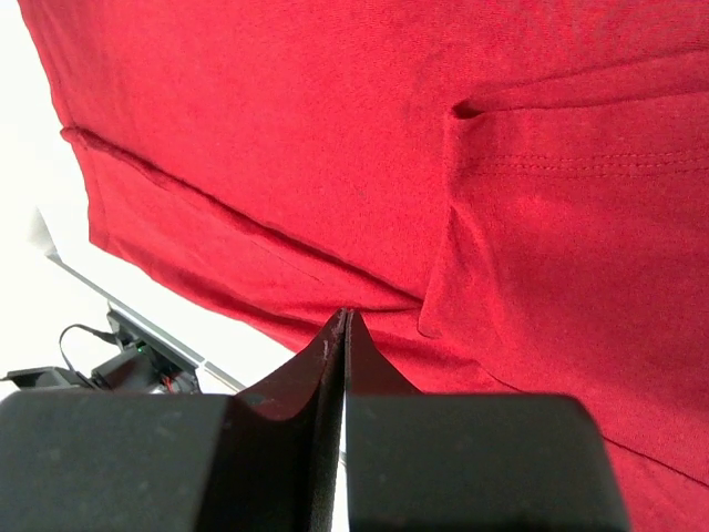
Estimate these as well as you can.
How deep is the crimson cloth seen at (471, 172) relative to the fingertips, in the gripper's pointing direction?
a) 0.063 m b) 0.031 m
a
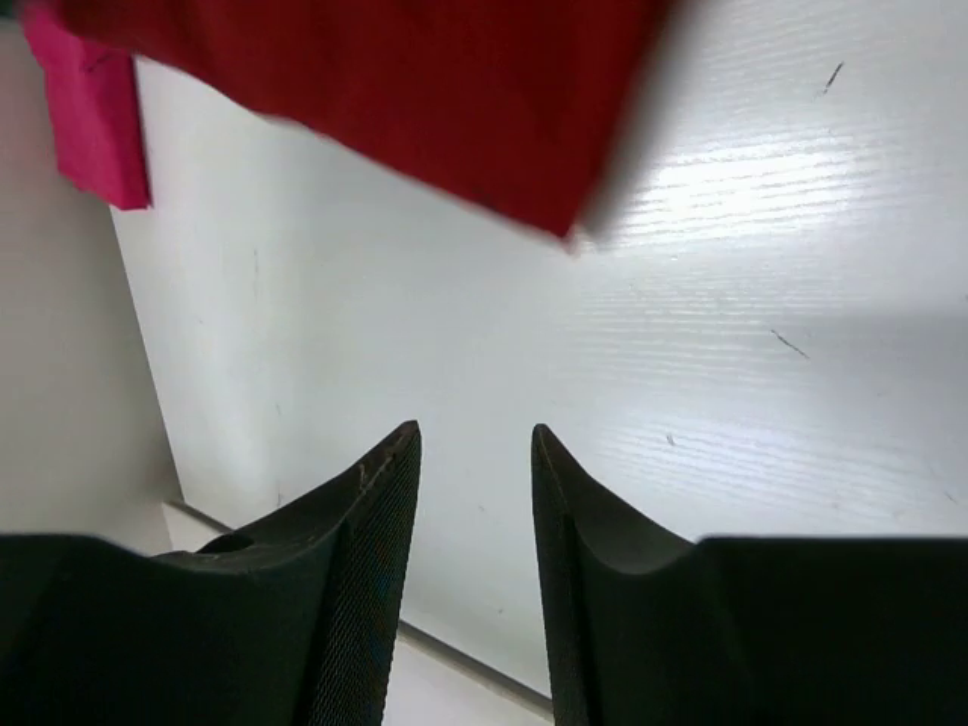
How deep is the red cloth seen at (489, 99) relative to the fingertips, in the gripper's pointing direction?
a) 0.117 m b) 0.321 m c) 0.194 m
c
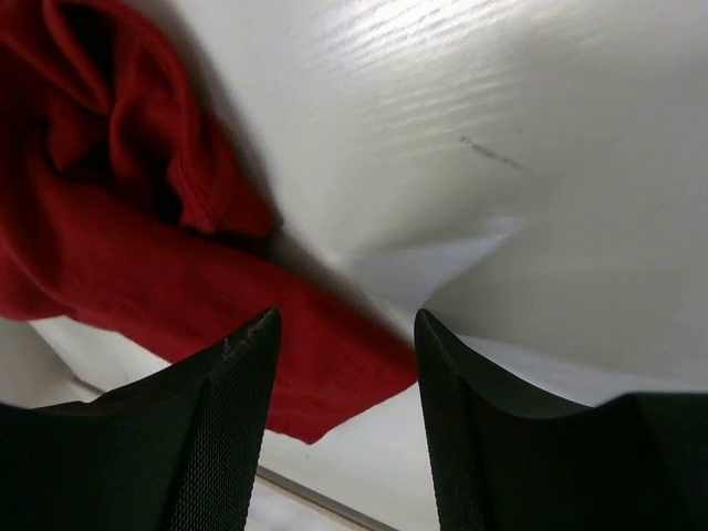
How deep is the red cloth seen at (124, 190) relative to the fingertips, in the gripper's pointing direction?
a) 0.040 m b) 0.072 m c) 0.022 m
a
